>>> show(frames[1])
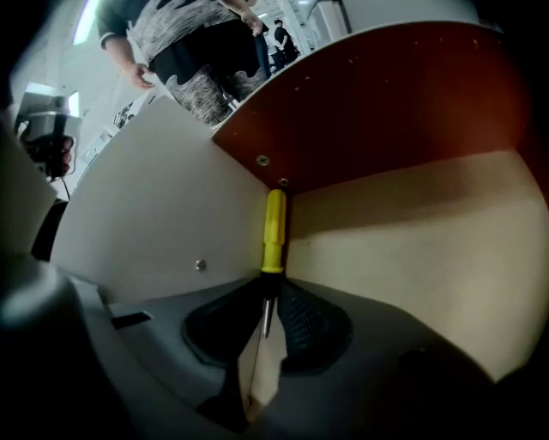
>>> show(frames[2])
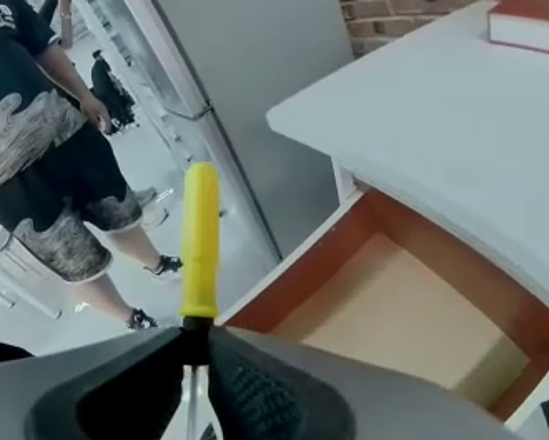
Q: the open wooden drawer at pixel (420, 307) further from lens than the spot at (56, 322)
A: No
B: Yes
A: A
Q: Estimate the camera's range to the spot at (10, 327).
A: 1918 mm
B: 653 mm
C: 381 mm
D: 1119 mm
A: D
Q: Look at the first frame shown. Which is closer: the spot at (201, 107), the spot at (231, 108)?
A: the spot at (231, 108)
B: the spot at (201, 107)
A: B
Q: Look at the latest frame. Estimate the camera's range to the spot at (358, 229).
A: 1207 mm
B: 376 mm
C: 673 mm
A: B
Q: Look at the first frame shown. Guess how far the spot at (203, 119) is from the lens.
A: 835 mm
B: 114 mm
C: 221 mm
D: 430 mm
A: D
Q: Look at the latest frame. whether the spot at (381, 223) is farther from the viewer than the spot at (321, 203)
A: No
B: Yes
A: A
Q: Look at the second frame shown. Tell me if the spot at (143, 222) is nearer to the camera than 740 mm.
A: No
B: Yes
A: A
